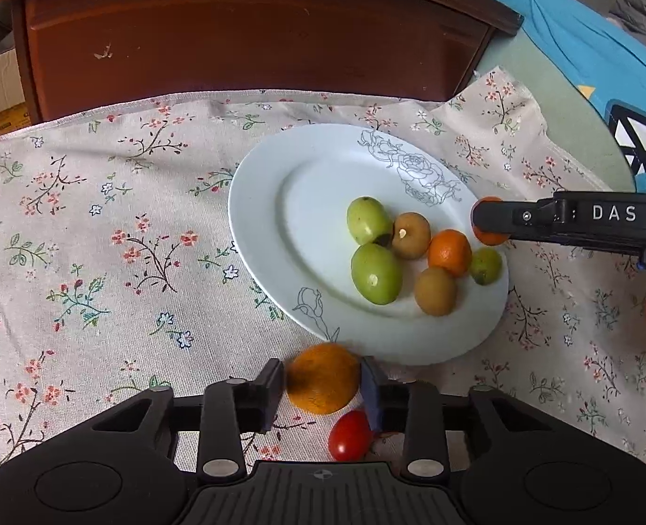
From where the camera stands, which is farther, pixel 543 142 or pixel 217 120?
pixel 543 142

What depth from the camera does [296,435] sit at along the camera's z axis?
0.499 ft

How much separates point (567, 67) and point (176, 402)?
16.01 inches

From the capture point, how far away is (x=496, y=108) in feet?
1.052

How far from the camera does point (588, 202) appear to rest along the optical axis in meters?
0.114

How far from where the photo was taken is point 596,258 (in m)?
0.269

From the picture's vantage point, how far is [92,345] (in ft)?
0.485

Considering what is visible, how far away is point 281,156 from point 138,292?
0.136 meters

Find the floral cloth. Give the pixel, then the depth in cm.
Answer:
(89, 249), 17.7 cm

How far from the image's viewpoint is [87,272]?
168 mm

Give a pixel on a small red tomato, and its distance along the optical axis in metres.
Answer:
(349, 437), 0.144 metres

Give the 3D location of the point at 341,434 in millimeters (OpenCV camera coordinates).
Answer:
(8, 78, 144)

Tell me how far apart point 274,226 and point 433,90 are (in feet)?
0.912

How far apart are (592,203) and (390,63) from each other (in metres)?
0.263

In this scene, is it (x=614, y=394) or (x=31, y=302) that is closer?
(x=31, y=302)

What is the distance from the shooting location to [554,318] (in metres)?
0.234

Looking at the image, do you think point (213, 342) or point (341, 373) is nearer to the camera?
point (341, 373)

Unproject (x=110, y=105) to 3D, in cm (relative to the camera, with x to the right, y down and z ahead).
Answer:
(-17.2, -13.0, 22.6)

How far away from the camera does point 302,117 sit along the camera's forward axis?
11.14 inches
